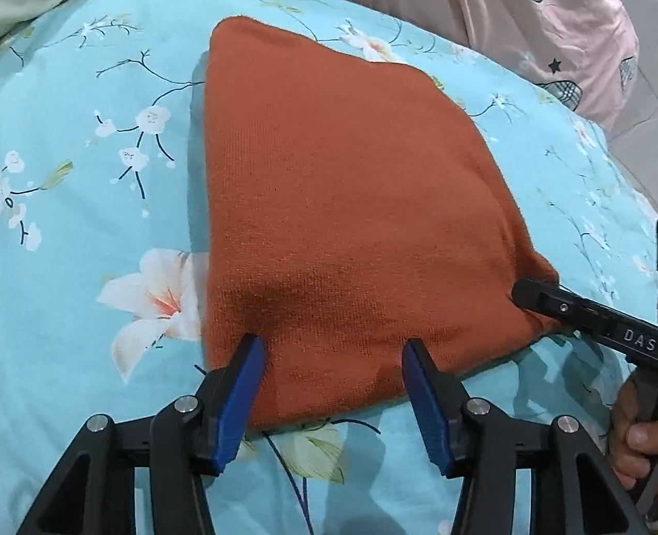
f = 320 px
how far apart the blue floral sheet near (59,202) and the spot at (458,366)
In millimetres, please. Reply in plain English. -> The Euclidean distance from the blue floral sheet near (59,202) to the spot at (458,366) measures 229 millimetres.
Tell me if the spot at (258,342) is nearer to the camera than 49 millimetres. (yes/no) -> No.
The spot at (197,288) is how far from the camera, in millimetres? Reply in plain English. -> Seen from the camera, the spot at (197,288) lies at a depth of 134 millimetres.
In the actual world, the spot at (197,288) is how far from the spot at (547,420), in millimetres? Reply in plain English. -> distance from the spot at (197,288) to the spot at (547,420) is roughly 221 millimetres
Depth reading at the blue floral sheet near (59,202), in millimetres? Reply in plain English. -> As far as I can tell, the blue floral sheet near (59,202) is 127 millimetres from the camera.
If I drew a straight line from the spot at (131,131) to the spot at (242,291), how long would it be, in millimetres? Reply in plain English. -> The spot at (242,291) lies at a distance from the spot at (131,131) of about 151 millimetres.
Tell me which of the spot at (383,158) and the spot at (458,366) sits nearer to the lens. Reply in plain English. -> Checking the spot at (383,158) against the spot at (458,366), the one with less depth is the spot at (458,366).
